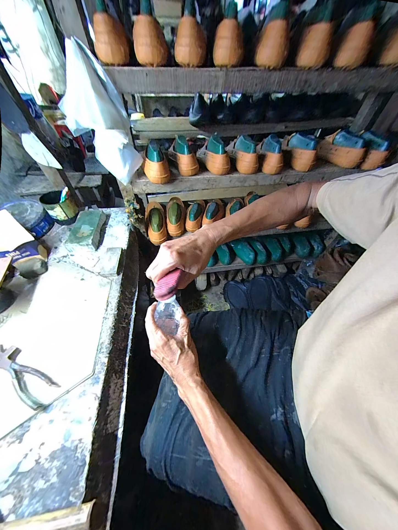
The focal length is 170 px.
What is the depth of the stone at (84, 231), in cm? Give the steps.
Endpoints: (92, 209), (82, 246)
Actual span ≈ 14.2 cm
Span in the image = √((92 − 82)² + (246 − 209)²) = 38 px
Depth = focal length × actual span / span in the image = 170 × 14.2 / 38 = 63.5 cm
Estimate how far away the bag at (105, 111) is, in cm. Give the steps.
Endpoints: (65, 39), (142, 161)
Actual span ≈ 38.7 cm
Span in the image = √((142 − 65)² + (161 − 39)²) = 144 px
Depth = focal length × actual span / span in the image = 170 × 38.7 / 144 = 45.7 cm
